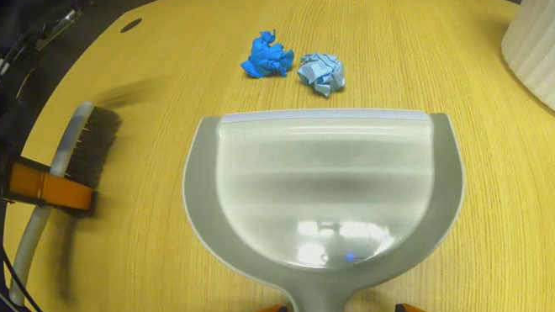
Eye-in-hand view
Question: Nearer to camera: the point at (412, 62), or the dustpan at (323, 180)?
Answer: The dustpan at (323, 180)

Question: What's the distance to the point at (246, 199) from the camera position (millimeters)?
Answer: 191 millimeters

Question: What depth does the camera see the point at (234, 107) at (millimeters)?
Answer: 250 millimeters

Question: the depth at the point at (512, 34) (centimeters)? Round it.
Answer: 19 centimeters

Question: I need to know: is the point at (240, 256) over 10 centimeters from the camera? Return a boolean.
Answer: True

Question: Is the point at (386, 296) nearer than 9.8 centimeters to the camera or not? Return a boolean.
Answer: False

